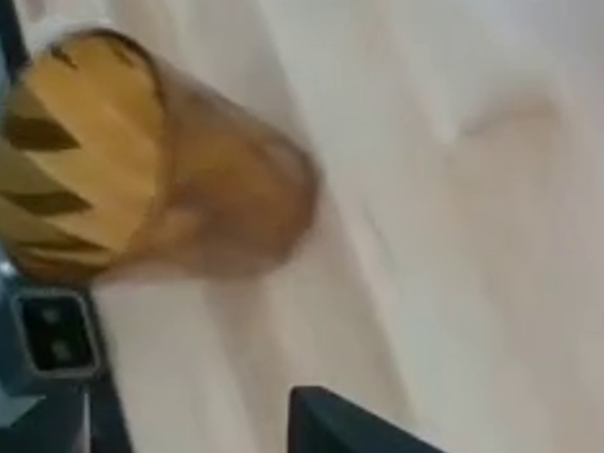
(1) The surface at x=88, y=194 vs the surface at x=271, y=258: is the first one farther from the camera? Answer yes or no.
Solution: No.
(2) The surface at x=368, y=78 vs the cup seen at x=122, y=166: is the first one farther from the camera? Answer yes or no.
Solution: Yes.
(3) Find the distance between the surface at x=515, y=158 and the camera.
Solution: 0.317 metres.
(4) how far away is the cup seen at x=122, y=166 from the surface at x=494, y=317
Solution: 0.141 metres.
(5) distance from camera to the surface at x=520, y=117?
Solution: 0.318 metres.
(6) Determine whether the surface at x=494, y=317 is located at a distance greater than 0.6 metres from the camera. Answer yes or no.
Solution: No.
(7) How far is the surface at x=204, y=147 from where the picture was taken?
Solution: 0.282 metres.
